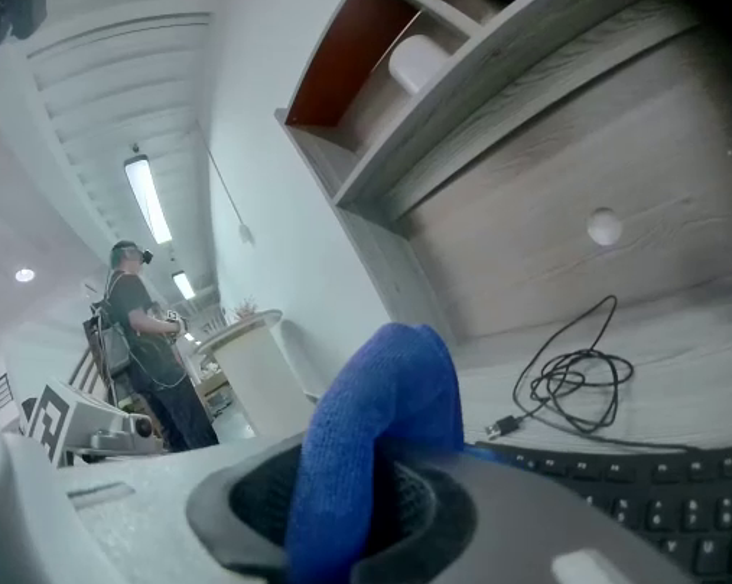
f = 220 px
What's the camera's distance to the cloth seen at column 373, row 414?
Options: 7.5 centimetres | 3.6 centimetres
7.5 centimetres
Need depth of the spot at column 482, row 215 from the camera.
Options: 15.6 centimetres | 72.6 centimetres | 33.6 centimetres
33.6 centimetres
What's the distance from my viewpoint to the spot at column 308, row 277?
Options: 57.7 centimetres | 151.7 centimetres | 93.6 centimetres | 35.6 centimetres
93.6 centimetres
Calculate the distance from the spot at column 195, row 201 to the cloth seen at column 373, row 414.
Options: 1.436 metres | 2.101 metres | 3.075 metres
3.075 metres
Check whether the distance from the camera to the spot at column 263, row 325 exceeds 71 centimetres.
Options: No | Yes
Yes
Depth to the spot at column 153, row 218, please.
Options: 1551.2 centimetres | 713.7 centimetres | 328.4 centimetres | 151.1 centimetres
151.1 centimetres
